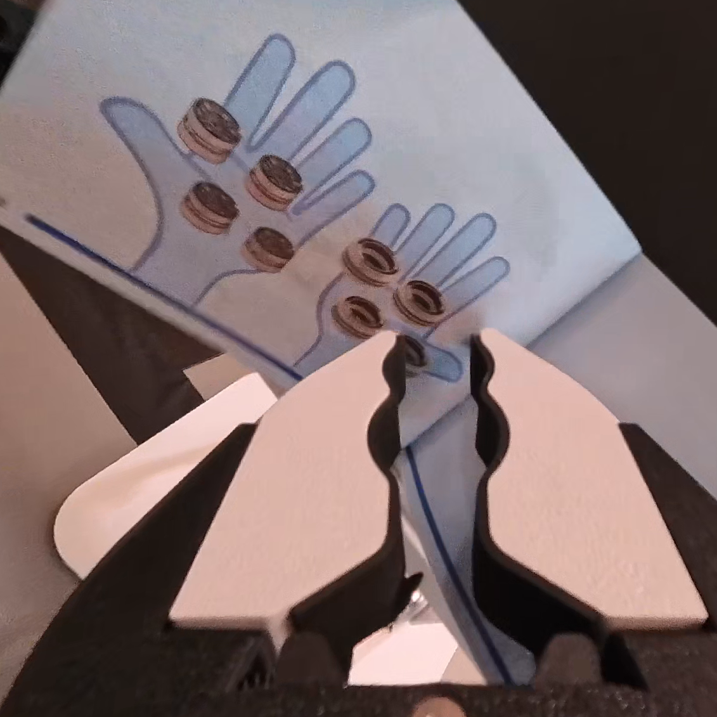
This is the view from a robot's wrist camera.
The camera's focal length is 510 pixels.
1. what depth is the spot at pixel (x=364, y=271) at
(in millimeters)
146
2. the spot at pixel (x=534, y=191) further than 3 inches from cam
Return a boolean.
true
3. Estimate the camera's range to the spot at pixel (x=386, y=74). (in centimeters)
11.6
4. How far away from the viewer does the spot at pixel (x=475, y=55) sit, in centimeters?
11.8
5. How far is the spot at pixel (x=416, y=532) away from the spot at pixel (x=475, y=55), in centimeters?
13.7
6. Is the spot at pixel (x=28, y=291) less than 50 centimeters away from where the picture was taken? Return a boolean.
true
